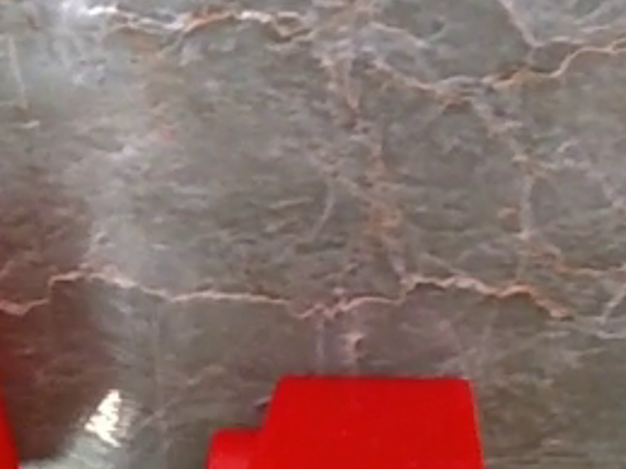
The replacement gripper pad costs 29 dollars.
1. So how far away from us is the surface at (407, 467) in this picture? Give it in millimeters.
Depth: 74 millimetres.
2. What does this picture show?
It shows a grey, marble-like surface with pale and rusty veins, with bright red shapes at the bottom edge and lower left corner.
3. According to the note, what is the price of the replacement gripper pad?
29 dollars
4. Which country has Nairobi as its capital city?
Kenya
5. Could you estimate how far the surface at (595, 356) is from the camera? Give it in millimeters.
Roughly 91 millimetres from the viewpoint.
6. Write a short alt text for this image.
Bright red shapes at the edge of a veined grey stone-like surface.
